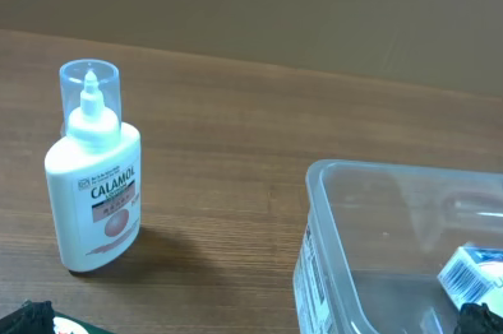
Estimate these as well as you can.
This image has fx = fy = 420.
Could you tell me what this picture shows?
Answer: A white lotion bottle with a clear cap stands on a brown wooden surface beside a clear container holding a small box, with dark gripper tips at the bottom edge.
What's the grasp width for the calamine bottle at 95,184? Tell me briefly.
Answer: To grasp the calamine bottle at 95,184, the gripper must open about 2.1in.
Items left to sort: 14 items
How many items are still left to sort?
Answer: 14 items
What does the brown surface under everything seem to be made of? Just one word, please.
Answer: Wood
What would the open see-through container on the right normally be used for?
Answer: Storing or holding items
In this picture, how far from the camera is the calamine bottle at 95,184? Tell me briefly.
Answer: The distance between the lens and the calamine bottle at 95,184 is 9.3in.
